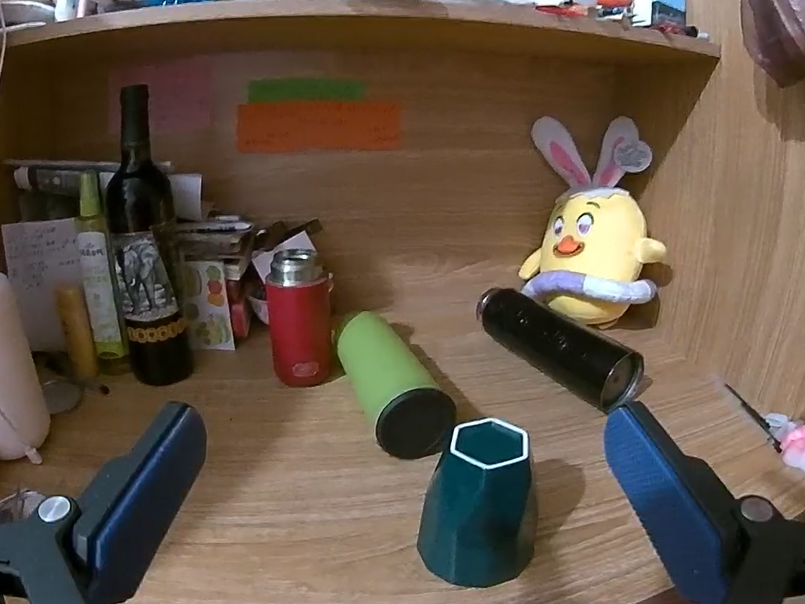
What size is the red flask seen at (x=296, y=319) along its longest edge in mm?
136 mm
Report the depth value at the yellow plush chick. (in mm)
544 mm
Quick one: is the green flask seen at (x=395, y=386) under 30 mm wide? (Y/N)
N
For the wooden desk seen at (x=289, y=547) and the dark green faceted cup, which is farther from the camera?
the wooden desk
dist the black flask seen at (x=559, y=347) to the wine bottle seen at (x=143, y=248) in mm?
404 mm
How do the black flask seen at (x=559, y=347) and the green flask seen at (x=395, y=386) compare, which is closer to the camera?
the green flask
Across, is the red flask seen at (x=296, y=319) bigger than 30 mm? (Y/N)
Y
